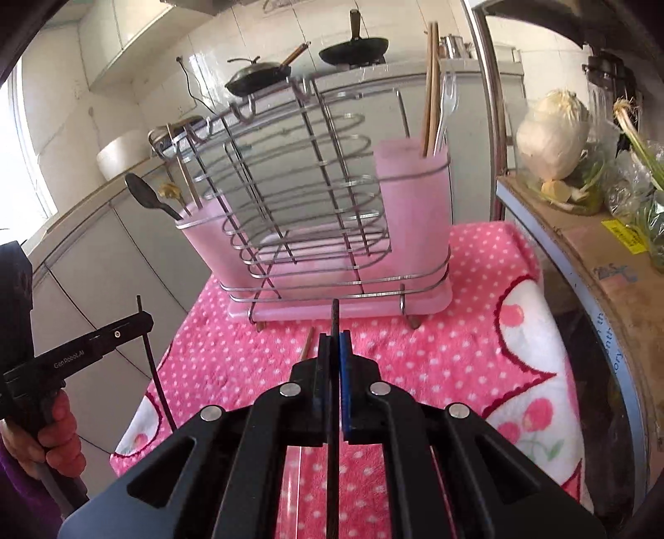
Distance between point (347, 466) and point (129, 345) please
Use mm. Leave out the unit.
922
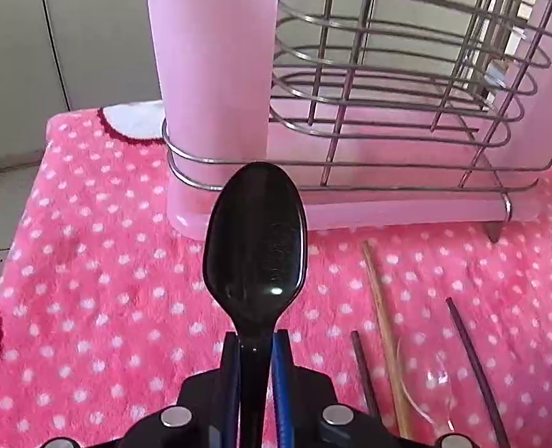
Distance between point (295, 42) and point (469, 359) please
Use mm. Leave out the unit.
905
